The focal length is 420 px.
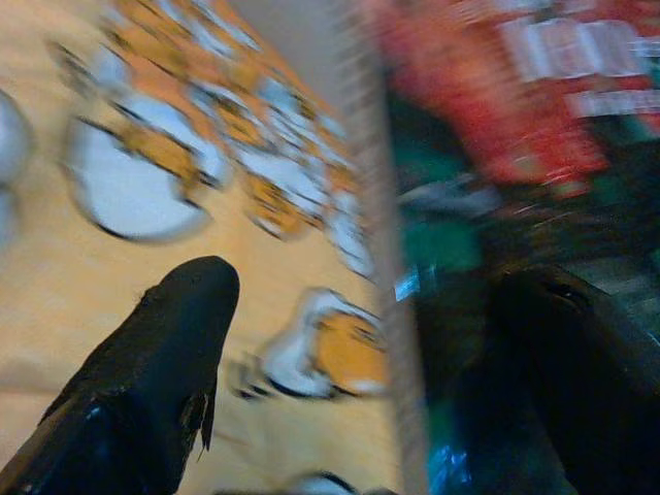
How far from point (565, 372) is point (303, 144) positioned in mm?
817

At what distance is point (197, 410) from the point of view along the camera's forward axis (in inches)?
3.02

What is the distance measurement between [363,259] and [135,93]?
16.44 inches

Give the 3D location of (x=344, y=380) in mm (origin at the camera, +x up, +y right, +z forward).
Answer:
(-136, 12, 439)

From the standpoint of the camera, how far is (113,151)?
380mm

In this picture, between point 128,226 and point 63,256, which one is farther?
point 128,226

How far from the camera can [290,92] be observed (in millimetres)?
1039

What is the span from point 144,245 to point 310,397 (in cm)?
19.6

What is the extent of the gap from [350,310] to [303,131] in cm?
49.7

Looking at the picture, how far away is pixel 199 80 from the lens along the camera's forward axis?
25.80 inches

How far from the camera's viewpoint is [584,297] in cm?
7.5

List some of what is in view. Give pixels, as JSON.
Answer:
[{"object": "book", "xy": [495, 124]}]

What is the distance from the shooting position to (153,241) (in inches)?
13.85

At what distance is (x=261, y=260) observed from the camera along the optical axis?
0.456m

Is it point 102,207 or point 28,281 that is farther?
point 102,207

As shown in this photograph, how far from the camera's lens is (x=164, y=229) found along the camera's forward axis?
371 mm

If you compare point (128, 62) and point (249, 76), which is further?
point (249, 76)

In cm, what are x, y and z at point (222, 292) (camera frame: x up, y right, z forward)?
(-1.0, -2.4, 9.3)
